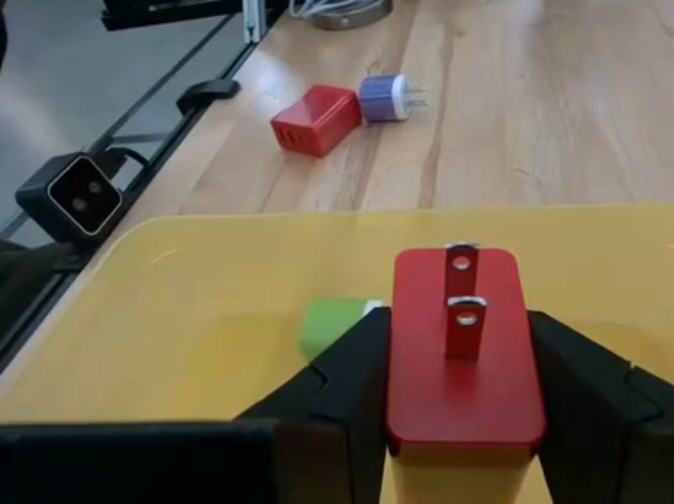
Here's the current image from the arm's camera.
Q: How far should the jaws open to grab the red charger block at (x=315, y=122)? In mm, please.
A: Around 46 mm across.
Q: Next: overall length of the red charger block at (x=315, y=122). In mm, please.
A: About 69 mm.
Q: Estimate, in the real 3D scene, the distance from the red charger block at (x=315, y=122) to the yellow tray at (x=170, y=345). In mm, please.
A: Roughly 181 mm.
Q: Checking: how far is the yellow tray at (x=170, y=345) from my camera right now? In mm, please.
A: That's 237 mm.
